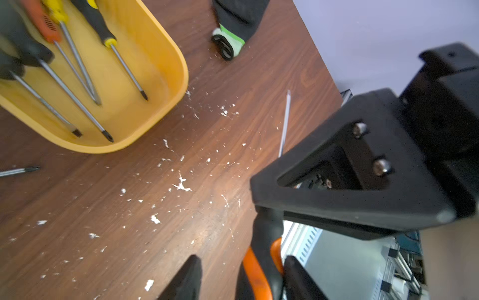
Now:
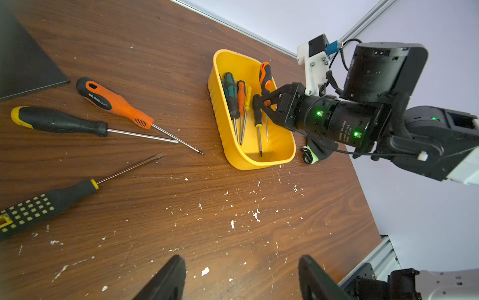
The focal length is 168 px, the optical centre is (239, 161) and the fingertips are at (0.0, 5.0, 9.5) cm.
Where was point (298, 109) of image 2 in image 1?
out of view
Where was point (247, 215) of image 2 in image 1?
[169, 195]
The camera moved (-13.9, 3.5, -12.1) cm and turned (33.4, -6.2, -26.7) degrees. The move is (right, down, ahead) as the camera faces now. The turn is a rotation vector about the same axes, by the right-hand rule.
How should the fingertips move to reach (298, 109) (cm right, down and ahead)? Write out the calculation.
Match in image 1: out of view, so can't triangulate
Depth by eye ≈ 28.8 cm
Right of the camera ≈ 10.0 cm
Down from the camera ≈ -8.4 cm
From the fingertips = (right, down, depth) − fingertips = (10.0, -8.4, 28.8) − (0.0, 5.0, 9.5) = (10.0, -13.4, 19.3) cm
Is that point where the fingertips would close? no
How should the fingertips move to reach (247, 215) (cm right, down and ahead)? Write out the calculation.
Match in image 1: (169, 195)
Lens distortion: small
With the camera's turn undone = (169, 195) rotated by (-33.4, 6.2, 26.7) degrees = (138, 271)
Disparity in x = 138 − 247 = -109 px
Pixels from centre = 138 − 239 = -101 px
Depth = (focal length × move right − pixels from centre × move ahead) / disparity = (168 × (-13.9) − (-101) × (-12.1)) / (-109) = (-2335.2 − 1222.1) / (-109) = -3557.3 / (-109) = 32.6 cm
Right of the camera ≈ 1.5 cm
Down from the camera ≈ 9.7 cm
From the fingertips = (right, down, depth) − fingertips = (1.5, 9.7, 32.6) − (0.0, 5.0, 9.5) = (1.5, 4.7, 23.1) cm
Is that point where the fingertips would close? no
